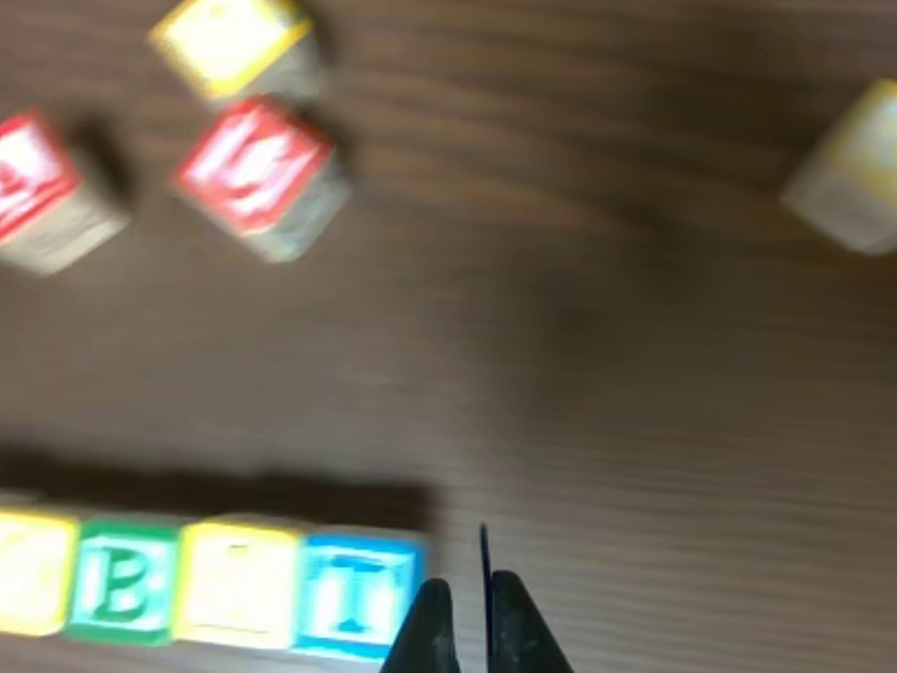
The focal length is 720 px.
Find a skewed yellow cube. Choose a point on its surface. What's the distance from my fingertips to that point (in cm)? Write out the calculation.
Where the fingertips would meet: at (450, 641), depth ~ 9.5 cm
Skewed yellow cube: at (12, 579), depth ~ 18.7 cm
Forward = object depth - fingertip depth = 18.7 - 9.5 = 9.2 cm
Right of the fingertips ~ -11.6 cm
Down from the fingertips ~ 1.8 cm
Total distance = sqrt(forward**2 + right**2 + down**2) = sqrt(9.2**2 + (-11.6)**2 + 1.8**2) = 14.9 cm
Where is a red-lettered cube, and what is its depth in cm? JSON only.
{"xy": [31, 205], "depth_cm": 19.9}
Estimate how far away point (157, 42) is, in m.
0.236
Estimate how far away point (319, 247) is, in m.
0.225
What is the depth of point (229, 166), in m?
0.197
